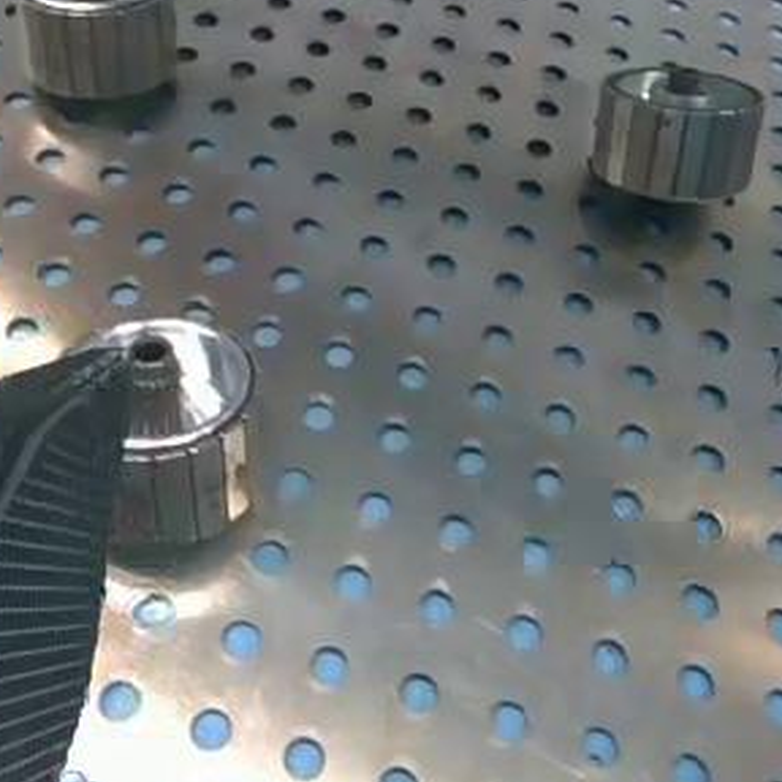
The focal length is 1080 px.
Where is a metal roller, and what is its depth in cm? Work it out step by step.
Location: (680, 126)
Edges: (597, 118), (754, 150)
Apparent size = √((754 − 597)² + (150 − 118)²) = 160 px
Real size ≈ 3.5 cm
Depth = focal length × real size ÷ apparent size = 1080 × 3.5 ÷ 160 = 23.6 cm
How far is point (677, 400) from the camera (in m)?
0.22
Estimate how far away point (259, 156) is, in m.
0.26
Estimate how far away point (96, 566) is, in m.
0.09
